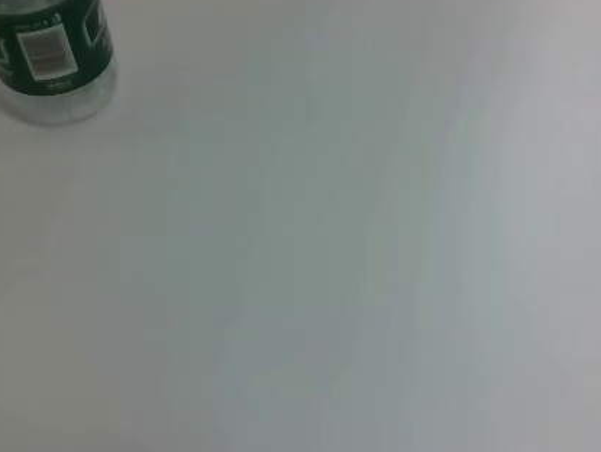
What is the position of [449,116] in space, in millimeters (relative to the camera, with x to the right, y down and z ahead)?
(76, -55, 442)

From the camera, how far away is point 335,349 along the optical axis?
0.365 m

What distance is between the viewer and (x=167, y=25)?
486mm

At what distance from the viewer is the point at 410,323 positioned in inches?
14.64

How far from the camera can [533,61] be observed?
46.5cm

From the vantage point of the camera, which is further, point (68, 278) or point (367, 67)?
point (367, 67)

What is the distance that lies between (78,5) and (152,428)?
0.191 metres

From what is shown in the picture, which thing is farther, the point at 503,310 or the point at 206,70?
the point at 206,70

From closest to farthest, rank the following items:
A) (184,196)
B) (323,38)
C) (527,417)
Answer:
(527,417) < (184,196) < (323,38)

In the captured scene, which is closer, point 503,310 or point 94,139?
point 503,310

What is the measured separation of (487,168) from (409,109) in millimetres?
53

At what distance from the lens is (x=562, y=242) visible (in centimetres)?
39.5

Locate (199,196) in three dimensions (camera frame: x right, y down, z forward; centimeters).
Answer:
(-4.8, -1.4, 41.4)

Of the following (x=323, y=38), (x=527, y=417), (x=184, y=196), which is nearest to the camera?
(x=527, y=417)

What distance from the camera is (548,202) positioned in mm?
409

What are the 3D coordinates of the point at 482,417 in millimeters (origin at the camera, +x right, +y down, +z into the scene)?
(72, 76, 346)

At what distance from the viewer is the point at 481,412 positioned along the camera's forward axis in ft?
1.140

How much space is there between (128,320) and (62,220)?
0.065 m

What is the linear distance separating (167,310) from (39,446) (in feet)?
0.244

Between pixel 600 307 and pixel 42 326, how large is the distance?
0.238 m

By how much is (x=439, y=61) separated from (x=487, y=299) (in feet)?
0.487

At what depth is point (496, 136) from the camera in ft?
1.423

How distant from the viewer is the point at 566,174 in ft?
1.374
